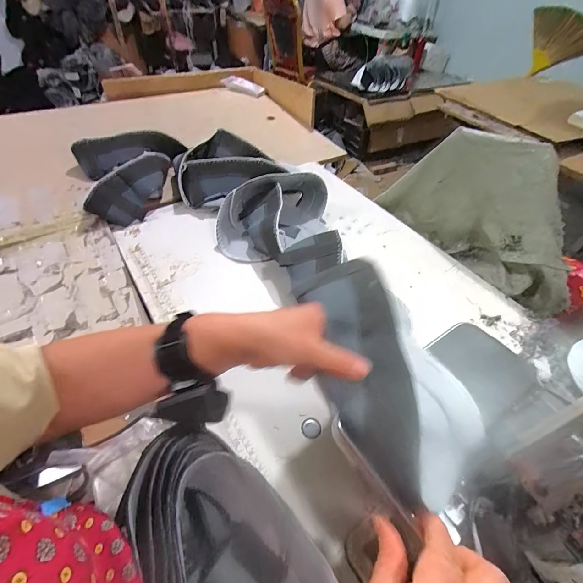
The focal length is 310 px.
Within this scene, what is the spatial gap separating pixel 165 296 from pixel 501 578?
19.85 inches

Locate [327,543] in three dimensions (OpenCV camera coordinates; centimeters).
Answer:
(3.7, 25.9, 32.2)

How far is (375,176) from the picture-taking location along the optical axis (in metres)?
2.21

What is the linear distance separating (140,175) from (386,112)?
6.380 feet

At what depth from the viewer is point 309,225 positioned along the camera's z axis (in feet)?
2.11

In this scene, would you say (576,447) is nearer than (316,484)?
Yes

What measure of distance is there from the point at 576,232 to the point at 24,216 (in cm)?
208.0

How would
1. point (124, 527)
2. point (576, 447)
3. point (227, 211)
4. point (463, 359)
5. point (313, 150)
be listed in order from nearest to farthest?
point (576, 447) < point (124, 527) < point (463, 359) < point (227, 211) < point (313, 150)

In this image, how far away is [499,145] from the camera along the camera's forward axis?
522mm

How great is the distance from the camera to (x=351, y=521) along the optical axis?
33.2 cm

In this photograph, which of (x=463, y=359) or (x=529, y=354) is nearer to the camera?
(x=463, y=359)

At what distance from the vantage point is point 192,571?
1.041ft

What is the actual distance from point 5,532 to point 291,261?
1.317ft

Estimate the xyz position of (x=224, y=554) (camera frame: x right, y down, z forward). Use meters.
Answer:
(-0.066, 0.258, 0.306)

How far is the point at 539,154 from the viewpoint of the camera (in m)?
0.49

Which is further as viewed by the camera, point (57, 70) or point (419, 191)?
point (57, 70)

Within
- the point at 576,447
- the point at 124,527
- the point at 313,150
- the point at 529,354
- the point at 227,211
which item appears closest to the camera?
the point at 576,447

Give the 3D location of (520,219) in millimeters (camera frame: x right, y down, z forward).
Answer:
(377, -118, 514)

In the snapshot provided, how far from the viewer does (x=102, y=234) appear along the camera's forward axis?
22.97 inches

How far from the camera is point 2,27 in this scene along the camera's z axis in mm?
1739

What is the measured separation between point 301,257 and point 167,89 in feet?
2.92

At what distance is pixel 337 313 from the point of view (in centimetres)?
31.2

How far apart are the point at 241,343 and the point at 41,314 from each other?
0.42 metres
